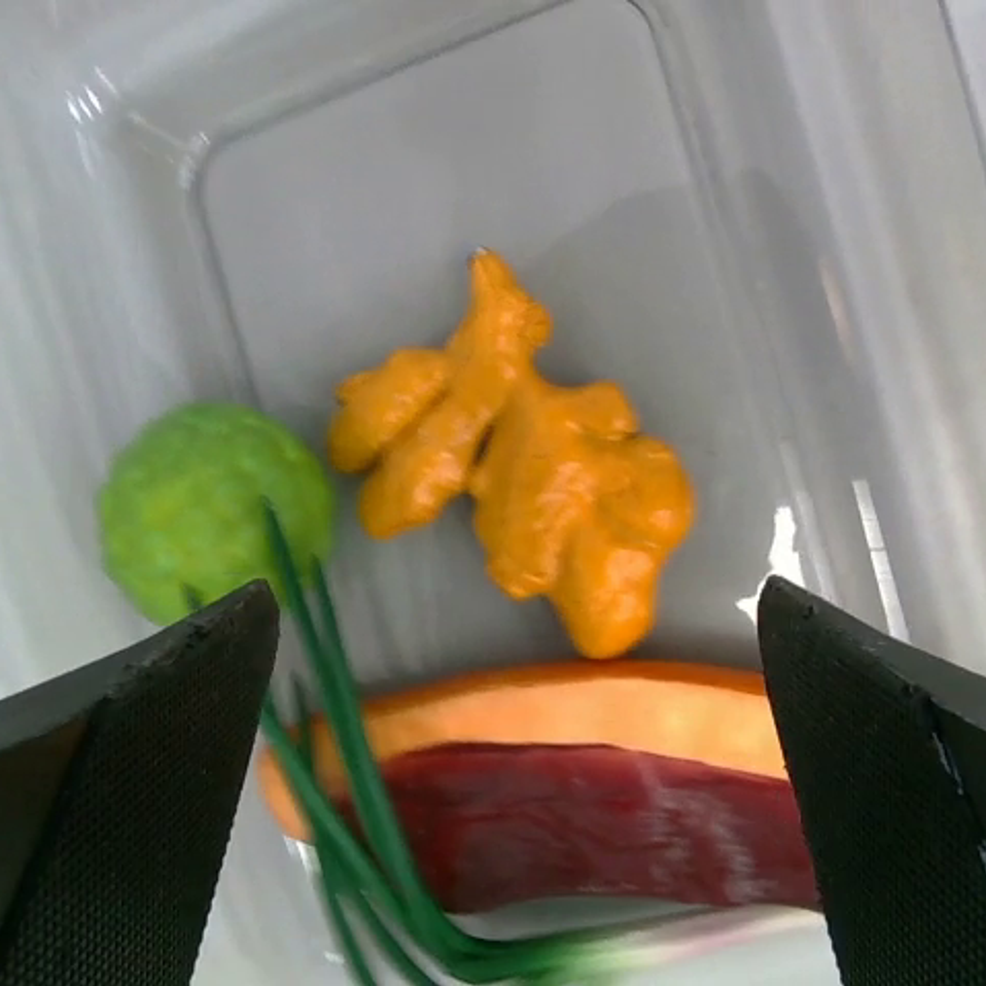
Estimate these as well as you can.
To be level with the bin @ (106, 122), the gripper must still advance 22.3 centimetres.
Centering the tool tip on the bin @ (106, 122) calls for a sideways translation of 15.6 centimetres to the left.
